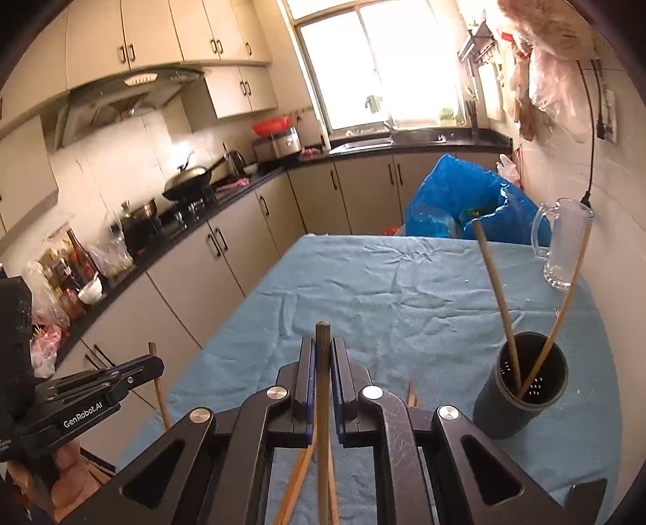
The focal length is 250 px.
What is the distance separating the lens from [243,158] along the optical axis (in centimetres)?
180.3

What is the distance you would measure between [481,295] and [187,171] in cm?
140.8

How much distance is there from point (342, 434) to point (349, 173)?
153.9 cm

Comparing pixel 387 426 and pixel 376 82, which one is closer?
pixel 387 426

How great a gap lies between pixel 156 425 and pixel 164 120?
1771 millimetres

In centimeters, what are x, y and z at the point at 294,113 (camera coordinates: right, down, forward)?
(-20.1, -141.9, 176.2)

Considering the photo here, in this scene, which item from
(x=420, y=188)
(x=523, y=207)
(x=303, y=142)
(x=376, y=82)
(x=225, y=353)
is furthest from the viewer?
(x=303, y=142)

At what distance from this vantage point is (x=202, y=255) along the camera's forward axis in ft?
3.49

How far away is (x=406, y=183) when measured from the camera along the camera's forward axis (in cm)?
130.8

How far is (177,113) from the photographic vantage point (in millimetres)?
1246

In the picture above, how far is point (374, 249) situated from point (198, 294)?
34.25 inches

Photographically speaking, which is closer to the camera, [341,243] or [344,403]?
[344,403]

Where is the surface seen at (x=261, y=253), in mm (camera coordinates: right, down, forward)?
(-337, -155, 1444)

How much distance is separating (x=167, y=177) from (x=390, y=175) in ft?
4.65

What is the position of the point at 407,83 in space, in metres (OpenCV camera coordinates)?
(0.677, -1.483, 1.346)

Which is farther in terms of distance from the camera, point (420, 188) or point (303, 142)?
point (303, 142)

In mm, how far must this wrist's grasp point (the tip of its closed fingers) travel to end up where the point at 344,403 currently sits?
56

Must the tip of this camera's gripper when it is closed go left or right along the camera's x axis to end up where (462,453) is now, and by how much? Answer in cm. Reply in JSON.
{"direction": "right", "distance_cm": 3.6}

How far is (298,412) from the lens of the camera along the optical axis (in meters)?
0.07

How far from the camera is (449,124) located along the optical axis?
1.39 meters

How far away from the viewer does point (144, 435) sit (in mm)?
270

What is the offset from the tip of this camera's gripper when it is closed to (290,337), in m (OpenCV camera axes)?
(-0.046, 0.056, 0.263)

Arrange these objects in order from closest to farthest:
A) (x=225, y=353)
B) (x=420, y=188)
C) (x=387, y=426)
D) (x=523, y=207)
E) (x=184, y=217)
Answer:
1. (x=387, y=426)
2. (x=225, y=353)
3. (x=523, y=207)
4. (x=420, y=188)
5. (x=184, y=217)

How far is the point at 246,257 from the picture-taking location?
133.6 centimetres

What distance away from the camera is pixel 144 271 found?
80.5cm

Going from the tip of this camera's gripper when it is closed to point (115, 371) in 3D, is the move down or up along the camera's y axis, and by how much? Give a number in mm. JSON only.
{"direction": "down", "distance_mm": 33}

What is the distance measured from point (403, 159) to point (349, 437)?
145.0 cm
